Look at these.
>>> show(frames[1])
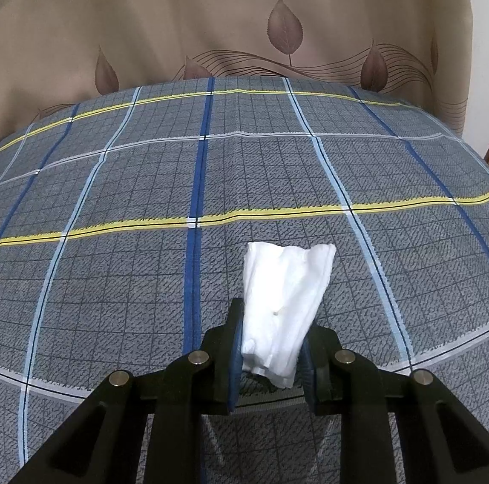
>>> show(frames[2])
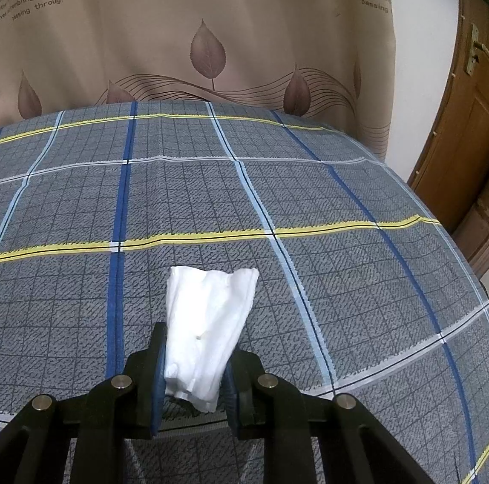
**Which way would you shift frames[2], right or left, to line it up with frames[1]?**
right

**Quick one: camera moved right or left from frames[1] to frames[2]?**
right

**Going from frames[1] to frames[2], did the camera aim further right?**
yes

